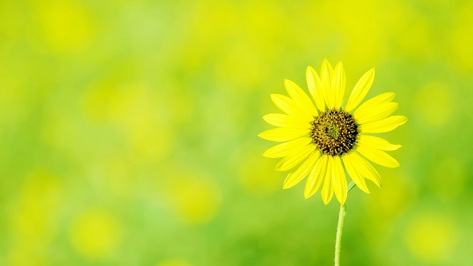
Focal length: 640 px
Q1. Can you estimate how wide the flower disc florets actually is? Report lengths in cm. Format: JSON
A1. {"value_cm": 2}

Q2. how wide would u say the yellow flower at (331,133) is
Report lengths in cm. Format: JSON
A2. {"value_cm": 7}

